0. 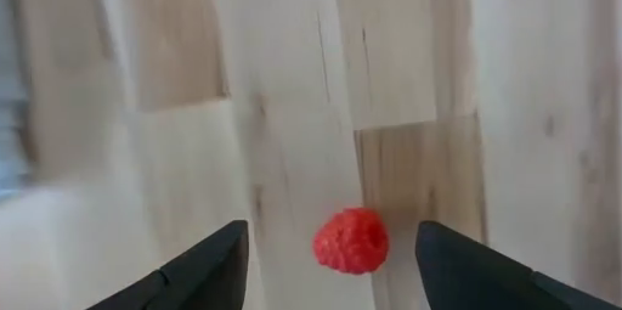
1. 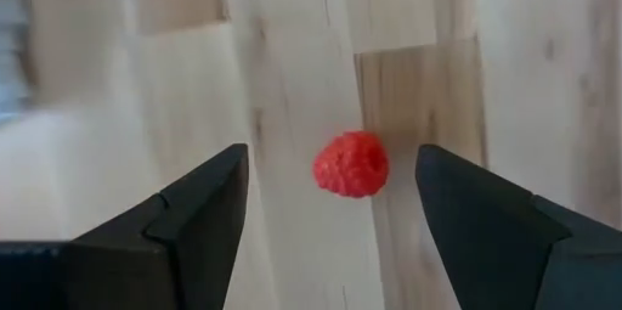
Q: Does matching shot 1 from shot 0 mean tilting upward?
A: no
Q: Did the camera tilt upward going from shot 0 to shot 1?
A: no
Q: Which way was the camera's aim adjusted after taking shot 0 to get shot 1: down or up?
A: down
